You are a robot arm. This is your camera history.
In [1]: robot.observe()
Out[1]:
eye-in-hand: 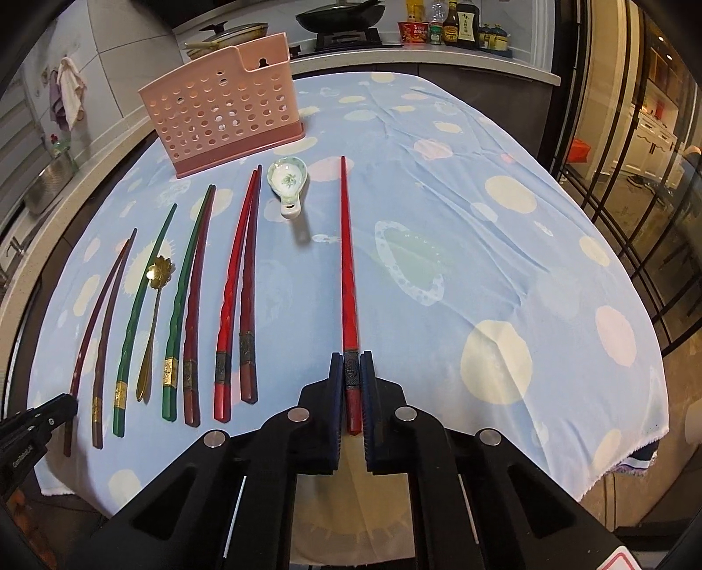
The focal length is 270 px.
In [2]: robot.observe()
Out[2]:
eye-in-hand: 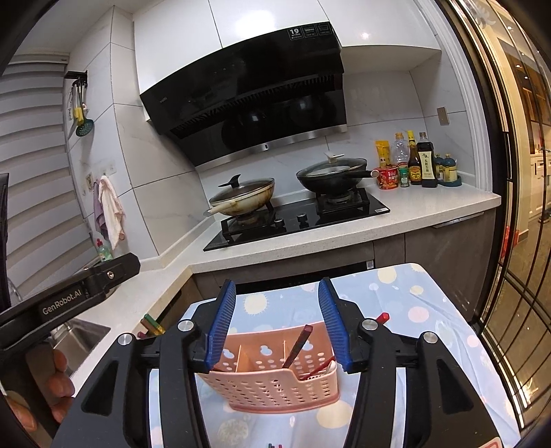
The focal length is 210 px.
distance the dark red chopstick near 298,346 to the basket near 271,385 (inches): 3.6
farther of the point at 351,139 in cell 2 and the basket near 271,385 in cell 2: point at 351,139 in cell 2
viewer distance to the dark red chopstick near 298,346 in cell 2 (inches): 6.9
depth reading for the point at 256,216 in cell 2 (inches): 39.2
